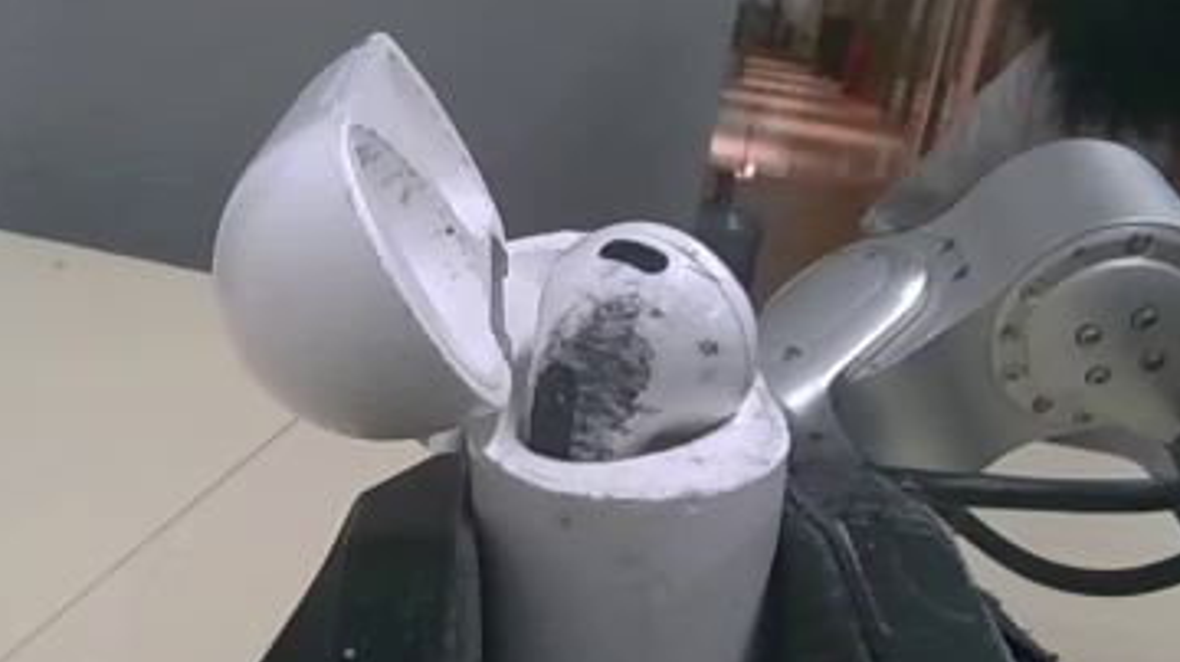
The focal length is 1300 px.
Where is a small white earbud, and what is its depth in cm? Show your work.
Pixel: (644, 352)
Opposite edges: (532, 342), (755, 342)
Apparent span = 755 - 532 = 223 px
Actual span ~ 1.4 cm
Distance from the camera = focal length * actual span / apparent span = 1300 * 1.4 / 223 = 8.2 cm
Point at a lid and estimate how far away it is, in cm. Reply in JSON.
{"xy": [358, 237], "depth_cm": 7.2}
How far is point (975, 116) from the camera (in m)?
0.883
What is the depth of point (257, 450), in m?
0.498
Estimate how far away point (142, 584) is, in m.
0.394
